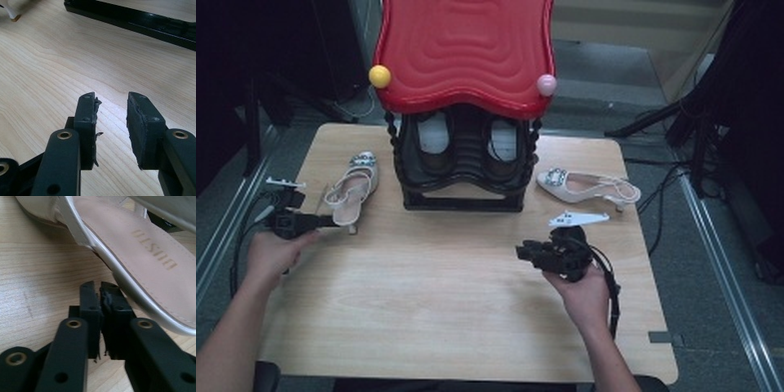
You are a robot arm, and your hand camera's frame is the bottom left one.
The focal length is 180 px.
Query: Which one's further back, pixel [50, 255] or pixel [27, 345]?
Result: Pixel [50, 255] is farther.
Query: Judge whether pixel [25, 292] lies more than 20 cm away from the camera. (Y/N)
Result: N
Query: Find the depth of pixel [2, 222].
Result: Pixel [2, 222] sits about 11.7 cm away.
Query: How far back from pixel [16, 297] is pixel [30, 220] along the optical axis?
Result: 2.1 cm behind.
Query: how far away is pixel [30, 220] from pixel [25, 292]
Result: 5.7 cm or so.
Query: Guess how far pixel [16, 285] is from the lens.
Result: Approximately 11.0 cm.
